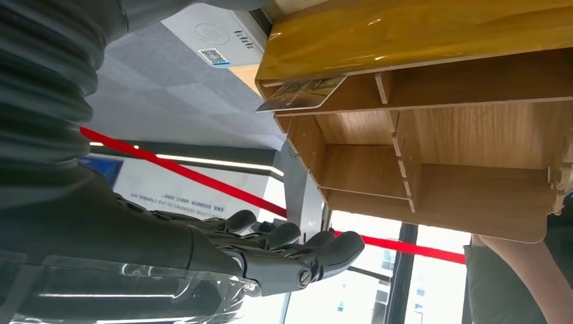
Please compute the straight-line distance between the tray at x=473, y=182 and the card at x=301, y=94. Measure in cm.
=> I'd say 18.2 cm.
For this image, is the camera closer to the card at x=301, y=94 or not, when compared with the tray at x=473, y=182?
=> yes
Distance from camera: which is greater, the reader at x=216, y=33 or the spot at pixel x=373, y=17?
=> The reader at x=216, y=33 is more distant.
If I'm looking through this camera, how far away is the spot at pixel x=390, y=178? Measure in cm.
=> It's roughly 28.1 cm from the lens.
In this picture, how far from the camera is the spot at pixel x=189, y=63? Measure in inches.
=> Roughly 77.7 in.
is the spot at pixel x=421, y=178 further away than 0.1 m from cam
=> yes
